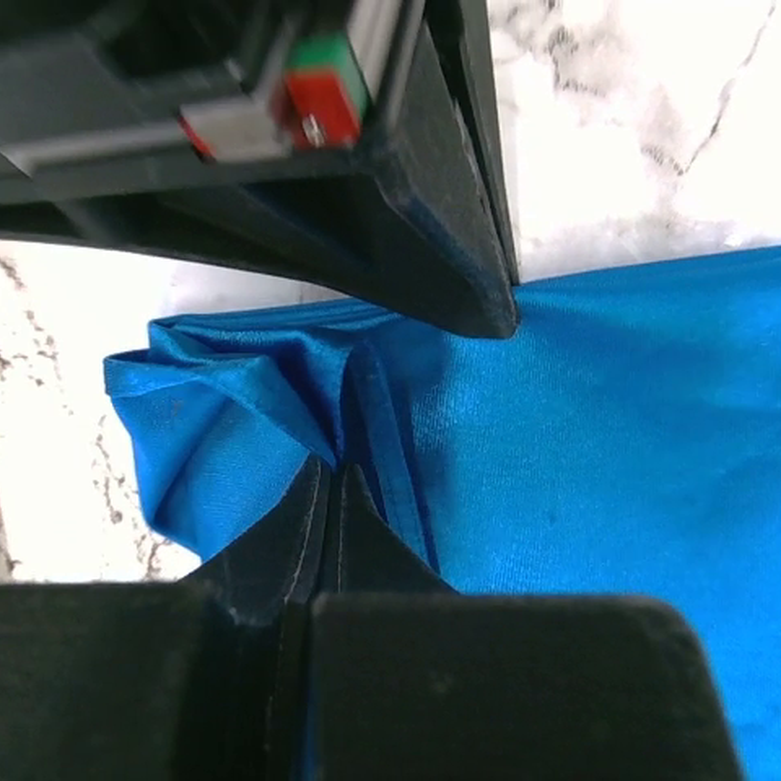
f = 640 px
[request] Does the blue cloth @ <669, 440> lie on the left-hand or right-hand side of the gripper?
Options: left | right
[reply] right
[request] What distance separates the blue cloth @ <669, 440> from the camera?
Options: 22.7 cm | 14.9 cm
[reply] 14.9 cm
